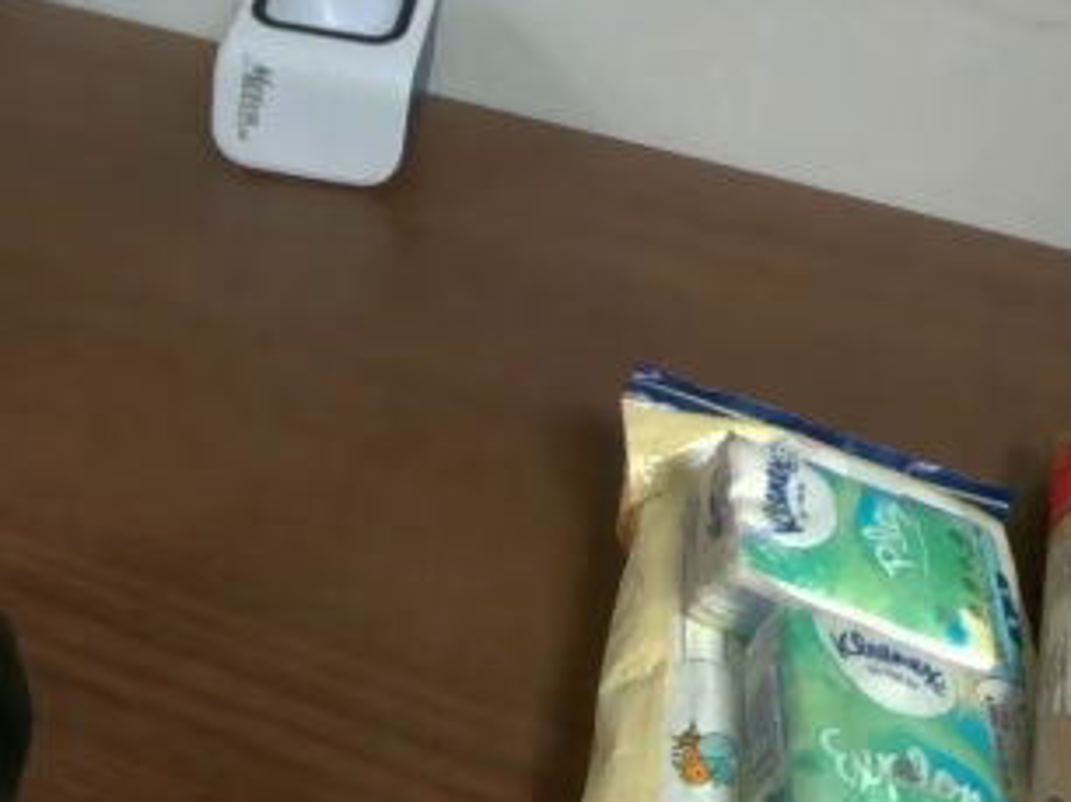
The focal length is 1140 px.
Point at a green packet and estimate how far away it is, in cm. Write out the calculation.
Location: (873, 761)
Opposite edges: (747, 749), (992, 749)
Size in the image = 992 − 747 = 245 px
Physical size ≈ 5.4 cm
Depth = focal length × physical size / size in the image = 1140 × 5.4 / 245 = 25.1 cm
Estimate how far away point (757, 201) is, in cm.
60.2
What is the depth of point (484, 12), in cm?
63.1
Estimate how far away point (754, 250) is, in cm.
55.2
